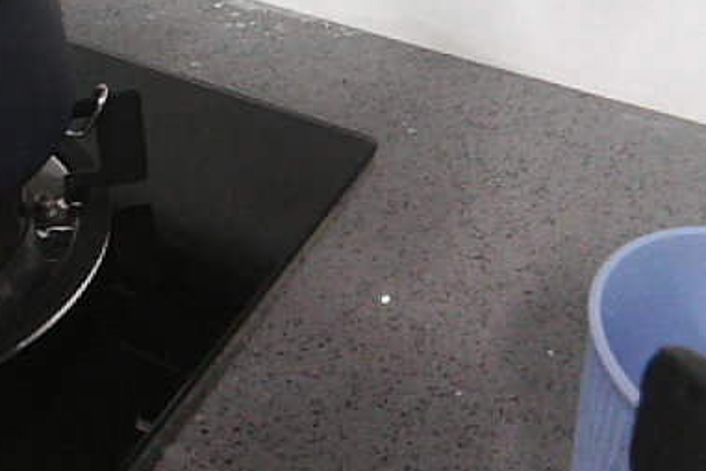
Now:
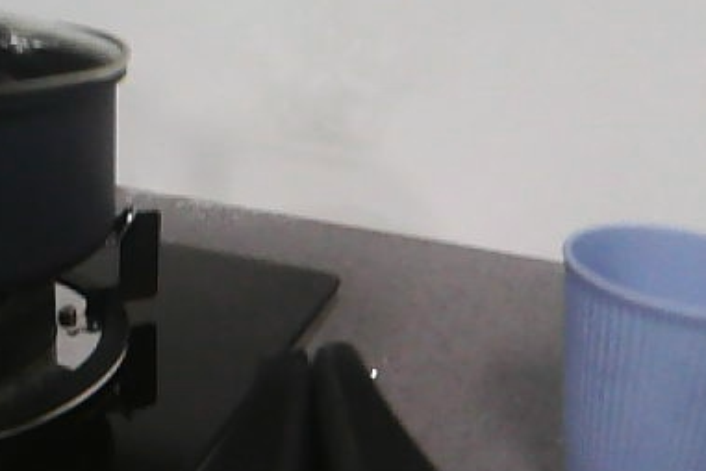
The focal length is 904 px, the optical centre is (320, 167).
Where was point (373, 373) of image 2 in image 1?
[384, 301]
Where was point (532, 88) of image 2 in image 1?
out of view
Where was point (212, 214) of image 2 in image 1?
[250, 25]
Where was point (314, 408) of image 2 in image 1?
on the gripper
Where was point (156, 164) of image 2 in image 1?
out of view
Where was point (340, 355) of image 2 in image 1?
on the gripper
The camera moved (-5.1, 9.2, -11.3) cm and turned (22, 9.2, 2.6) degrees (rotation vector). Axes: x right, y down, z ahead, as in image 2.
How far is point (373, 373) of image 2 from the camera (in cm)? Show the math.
In image 1: (384, 301)
Lens distortion: small
Corrected for the turn = (384, 301) rotated by (-22, -9.2, -2.6) degrees = (251, 699)
Disparity in y = 699 - 373 = 326 px
Pixels from centre = 699 - 167 = 532 px
Depth = (focal length * move down - pixels from centre * move ahead) / disparity = (904 * 9.2 - 532 * (-11.3)) / 326 = (8316.8 - (-6011.6)) / 326 = 14328.4 / 326 = 44.0 cm
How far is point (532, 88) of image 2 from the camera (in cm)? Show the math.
In image 1: out of view, so can't triangulate
Depth ≈ 58.5 cm
